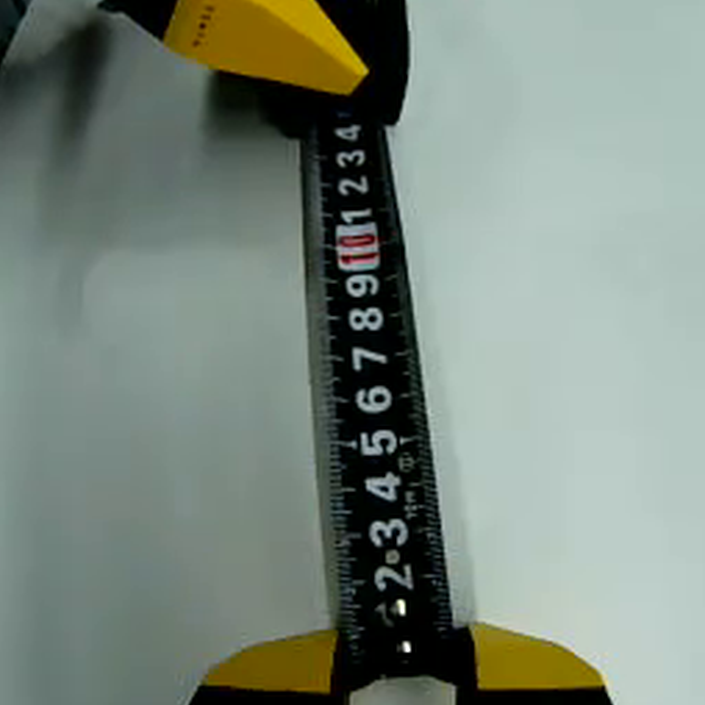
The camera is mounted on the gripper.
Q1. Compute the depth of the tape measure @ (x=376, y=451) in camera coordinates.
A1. It's about 0.117 meters away.

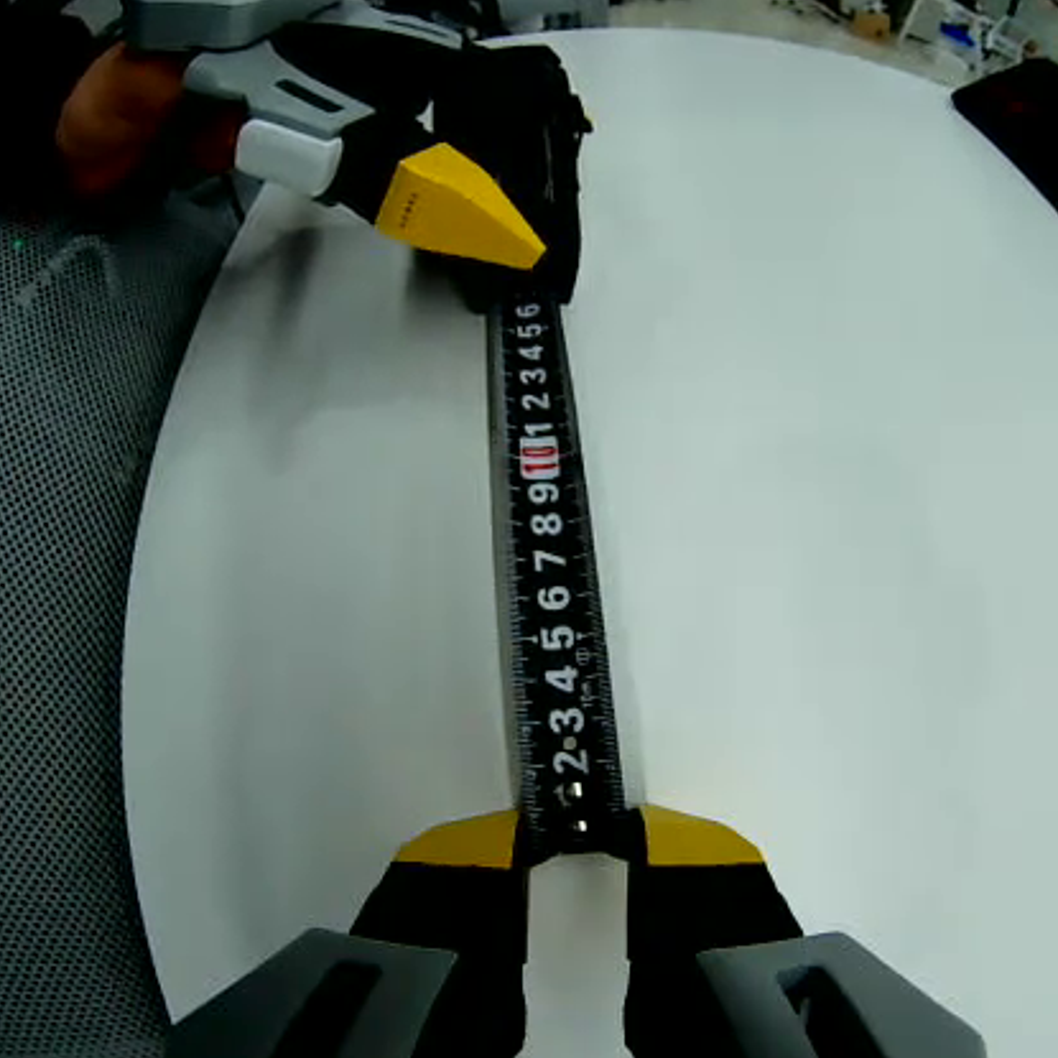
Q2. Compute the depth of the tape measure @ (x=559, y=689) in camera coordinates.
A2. It's about 0.113 meters away.

